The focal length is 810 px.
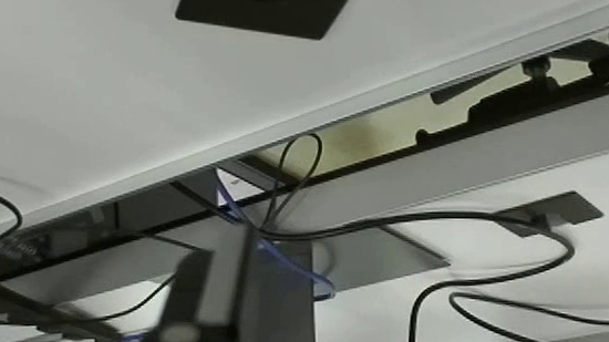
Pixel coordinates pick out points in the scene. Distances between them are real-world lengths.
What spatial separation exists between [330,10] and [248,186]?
1.049ft

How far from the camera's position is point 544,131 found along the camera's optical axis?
58.5 centimetres

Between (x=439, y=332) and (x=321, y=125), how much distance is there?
613 mm

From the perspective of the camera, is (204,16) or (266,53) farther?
(266,53)

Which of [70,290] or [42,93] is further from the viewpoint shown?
[70,290]

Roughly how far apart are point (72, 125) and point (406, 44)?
21.4 centimetres

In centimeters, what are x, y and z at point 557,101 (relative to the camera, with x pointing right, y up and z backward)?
(18.5, 5.1, -58.8)

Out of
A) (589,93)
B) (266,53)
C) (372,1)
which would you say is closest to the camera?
(372,1)

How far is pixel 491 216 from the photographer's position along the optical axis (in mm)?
664

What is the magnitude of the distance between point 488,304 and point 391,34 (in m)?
0.585

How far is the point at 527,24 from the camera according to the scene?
0.424 metres

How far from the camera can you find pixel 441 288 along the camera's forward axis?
2.888ft

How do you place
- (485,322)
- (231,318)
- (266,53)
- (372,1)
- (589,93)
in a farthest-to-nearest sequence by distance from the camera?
(485,322) → (589,93) → (266,53) → (372,1) → (231,318)

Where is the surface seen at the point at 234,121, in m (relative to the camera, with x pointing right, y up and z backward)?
(-0.044, 0.031, -0.509)

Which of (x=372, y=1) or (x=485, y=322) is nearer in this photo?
(x=372, y=1)

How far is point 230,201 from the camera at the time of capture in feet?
2.278

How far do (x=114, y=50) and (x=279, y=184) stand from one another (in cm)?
29.1

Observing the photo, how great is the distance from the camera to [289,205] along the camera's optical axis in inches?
27.06

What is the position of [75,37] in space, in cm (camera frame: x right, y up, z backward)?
(-11.8, 6.9, -42.0)

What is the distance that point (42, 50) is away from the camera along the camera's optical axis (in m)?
0.432

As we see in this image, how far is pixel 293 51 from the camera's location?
0.438 meters

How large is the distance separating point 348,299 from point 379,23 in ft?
1.749

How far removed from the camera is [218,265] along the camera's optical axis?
141mm
